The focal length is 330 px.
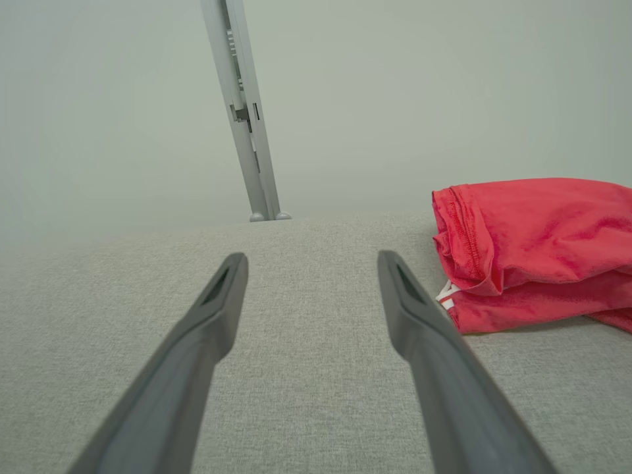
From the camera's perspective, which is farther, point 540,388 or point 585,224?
point 585,224

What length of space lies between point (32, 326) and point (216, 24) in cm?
61.2

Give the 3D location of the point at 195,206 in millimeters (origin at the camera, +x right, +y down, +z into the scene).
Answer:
(-314, -79, 837)

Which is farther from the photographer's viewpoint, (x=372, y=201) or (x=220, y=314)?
(x=372, y=201)

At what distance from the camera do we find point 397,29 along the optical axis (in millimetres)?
610

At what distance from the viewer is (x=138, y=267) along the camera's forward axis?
41.0 centimetres

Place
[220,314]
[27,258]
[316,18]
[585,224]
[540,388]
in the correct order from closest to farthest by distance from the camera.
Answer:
[220,314] < [540,388] < [585,224] < [27,258] < [316,18]

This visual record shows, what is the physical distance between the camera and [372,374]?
0.804 ft

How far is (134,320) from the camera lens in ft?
1.04

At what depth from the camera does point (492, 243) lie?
280 millimetres

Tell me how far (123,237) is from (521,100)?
0.78m

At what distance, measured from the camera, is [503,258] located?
10.36 inches

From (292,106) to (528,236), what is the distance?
54.9 centimetres

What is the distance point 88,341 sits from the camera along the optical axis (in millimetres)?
301

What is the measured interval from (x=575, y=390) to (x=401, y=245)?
20.6 cm

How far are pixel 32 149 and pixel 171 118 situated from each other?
399mm

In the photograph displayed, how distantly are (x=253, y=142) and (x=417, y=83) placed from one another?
366mm

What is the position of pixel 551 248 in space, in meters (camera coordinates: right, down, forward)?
(0.189, 0.009, 0.269)

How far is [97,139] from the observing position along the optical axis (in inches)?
29.86

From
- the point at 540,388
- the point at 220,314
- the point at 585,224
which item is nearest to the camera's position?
the point at 220,314

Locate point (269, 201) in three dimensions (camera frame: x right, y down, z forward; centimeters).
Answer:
(-11.6, -8.8, 81.3)

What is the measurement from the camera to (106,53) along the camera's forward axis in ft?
2.18

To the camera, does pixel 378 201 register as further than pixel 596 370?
Yes
